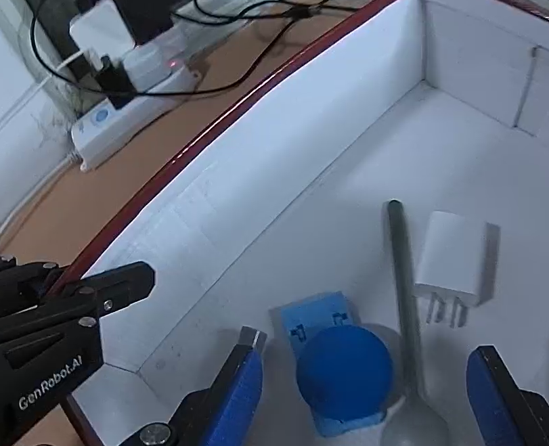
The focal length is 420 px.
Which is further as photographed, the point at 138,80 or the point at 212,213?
the point at 138,80

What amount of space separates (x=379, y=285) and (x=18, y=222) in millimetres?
347

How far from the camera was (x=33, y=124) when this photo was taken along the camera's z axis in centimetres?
33.9

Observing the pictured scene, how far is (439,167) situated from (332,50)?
11.0 centimetres

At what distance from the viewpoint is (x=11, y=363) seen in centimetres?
11.6

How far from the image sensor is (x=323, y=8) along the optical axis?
395 mm

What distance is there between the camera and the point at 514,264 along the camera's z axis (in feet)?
0.71

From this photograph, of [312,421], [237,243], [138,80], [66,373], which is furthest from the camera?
[138,80]

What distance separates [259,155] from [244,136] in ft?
0.07

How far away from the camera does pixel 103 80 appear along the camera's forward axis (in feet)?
1.06

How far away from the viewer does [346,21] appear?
21.3cm

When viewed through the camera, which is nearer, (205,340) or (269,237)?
(205,340)

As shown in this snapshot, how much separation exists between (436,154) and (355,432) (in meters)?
0.19

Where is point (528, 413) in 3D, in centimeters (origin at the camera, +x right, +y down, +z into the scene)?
(5.2, 4.1, 6.9)

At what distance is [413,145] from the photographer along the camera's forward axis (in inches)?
10.87

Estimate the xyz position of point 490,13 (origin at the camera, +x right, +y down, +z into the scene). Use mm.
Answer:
(123, -130, 205)

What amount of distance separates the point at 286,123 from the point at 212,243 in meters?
0.08

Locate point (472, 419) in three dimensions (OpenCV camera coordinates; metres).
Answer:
(0.099, 0.103, 0.182)

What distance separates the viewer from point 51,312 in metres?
0.14

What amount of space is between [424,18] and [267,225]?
0.582ft

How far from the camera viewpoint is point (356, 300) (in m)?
0.23

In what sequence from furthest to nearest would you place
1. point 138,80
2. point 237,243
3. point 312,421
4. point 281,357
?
point 138,80
point 237,243
point 281,357
point 312,421
